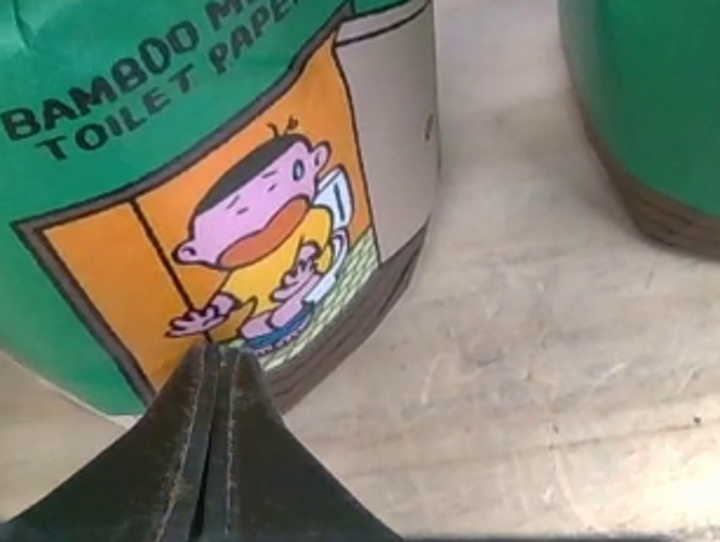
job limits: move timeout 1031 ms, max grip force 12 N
Operator: What's the distance from my viewpoint to point (3, 278)?
Robot: 4.5in
Operator: How much more remote from the camera is point (545, 353) than point (31, 202)?
Robot: 3.0in
Operator: Say which is nearer to the lens: point (402, 186) or the green wrapped roll located at (45, 38).
Robot: The green wrapped roll located at (45, 38)
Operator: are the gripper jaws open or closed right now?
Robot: The gripper looks closed, with its jaws together.
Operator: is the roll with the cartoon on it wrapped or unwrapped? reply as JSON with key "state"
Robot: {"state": "wrapped"}
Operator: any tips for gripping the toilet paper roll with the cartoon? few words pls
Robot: Grip gently, avoid tearing the paper
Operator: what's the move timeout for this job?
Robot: The move timeout is 1031 ms.
